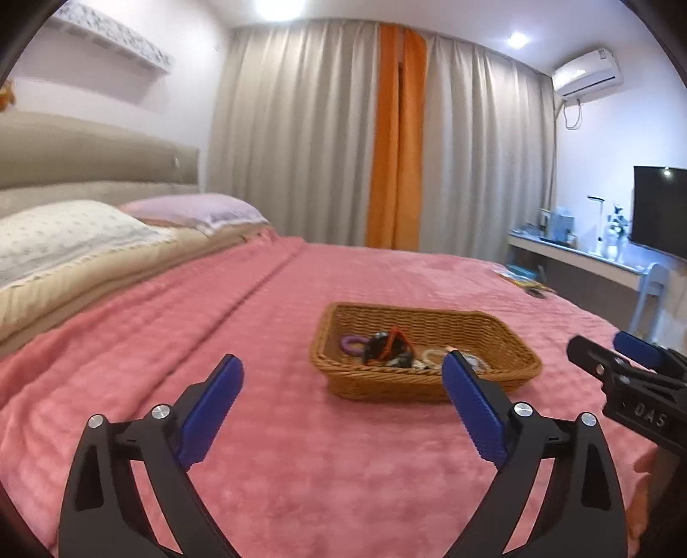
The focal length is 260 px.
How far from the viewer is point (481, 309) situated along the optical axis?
60.0 cm

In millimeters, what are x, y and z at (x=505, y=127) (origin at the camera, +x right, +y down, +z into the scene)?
(1448, -1405, 1720)

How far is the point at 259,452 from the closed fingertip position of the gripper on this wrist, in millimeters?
151

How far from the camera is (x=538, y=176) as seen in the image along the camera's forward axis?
1813 mm

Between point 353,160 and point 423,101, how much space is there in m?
0.849

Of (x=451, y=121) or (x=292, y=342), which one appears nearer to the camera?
(x=292, y=342)

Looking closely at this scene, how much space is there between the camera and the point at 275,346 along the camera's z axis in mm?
381

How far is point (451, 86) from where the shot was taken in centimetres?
168.3

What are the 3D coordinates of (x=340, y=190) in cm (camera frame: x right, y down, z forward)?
(-2.5, -70.9, 191.6)

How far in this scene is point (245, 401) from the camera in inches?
10.14

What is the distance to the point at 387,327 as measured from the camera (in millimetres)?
413

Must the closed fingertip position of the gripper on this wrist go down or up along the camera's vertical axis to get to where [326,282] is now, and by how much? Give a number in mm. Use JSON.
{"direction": "up", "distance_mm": 41}

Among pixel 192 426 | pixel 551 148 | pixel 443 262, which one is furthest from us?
pixel 551 148

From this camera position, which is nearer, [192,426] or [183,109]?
[192,426]

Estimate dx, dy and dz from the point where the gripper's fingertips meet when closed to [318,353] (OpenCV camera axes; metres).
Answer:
(-0.026, 0.037, 0.140)

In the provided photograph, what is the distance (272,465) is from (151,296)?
1.415 ft

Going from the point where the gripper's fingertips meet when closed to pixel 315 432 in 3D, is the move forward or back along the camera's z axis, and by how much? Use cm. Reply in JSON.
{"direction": "forward", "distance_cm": 9.8}

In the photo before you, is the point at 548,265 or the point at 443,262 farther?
the point at 548,265

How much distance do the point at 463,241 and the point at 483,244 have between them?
204 millimetres

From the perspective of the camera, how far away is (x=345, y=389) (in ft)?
0.912

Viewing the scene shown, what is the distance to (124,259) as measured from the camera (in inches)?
15.75

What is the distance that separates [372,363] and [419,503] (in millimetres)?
179

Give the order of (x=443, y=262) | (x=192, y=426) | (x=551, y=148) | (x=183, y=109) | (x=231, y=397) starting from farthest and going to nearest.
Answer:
(x=551, y=148), (x=183, y=109), (x=443, y=262), (x=231, y=397), (x=192, y=426)

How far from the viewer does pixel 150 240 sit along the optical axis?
1.643ft

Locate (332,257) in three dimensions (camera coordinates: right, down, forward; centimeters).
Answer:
(-4.5, -11.5, 111.7)

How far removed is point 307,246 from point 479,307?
3.109ft

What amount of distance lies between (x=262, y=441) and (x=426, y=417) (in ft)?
0.571
